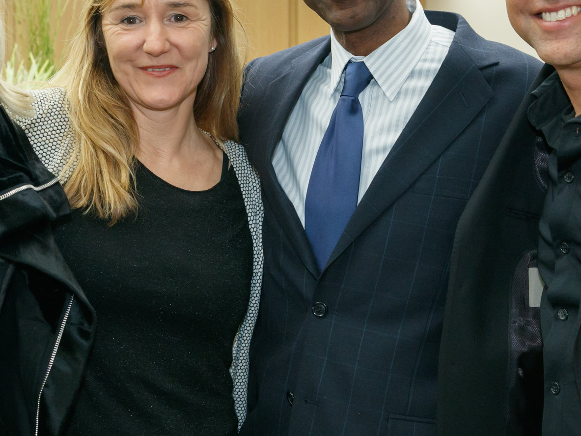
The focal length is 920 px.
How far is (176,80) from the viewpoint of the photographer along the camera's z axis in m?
1.95

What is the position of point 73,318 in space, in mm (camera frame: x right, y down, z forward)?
(-396, 183, 1681)

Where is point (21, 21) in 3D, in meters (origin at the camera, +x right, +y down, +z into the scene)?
(-1.33, -0.97, 4.47)

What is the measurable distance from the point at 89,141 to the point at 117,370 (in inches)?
18.7

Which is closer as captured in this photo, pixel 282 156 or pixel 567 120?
pixel 567 120

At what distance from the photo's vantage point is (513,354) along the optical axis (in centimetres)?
175

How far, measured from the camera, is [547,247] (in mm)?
1640

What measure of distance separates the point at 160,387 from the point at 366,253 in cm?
48

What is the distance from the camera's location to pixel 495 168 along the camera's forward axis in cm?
172

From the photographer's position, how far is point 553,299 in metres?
1.57

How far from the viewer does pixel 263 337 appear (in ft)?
6.66

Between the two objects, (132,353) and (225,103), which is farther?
(225,103)

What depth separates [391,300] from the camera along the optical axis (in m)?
1.81

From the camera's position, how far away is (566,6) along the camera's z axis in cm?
158

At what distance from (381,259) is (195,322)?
0.39 meters

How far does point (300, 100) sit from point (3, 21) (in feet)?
2.31

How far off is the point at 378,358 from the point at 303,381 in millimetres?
173

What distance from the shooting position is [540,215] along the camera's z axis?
5.75 ft

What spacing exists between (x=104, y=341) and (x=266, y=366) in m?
0.38

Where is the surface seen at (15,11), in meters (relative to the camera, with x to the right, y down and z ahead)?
(-1.39, -1.04, 4.58)

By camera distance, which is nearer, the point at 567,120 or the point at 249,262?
the point at 567,120
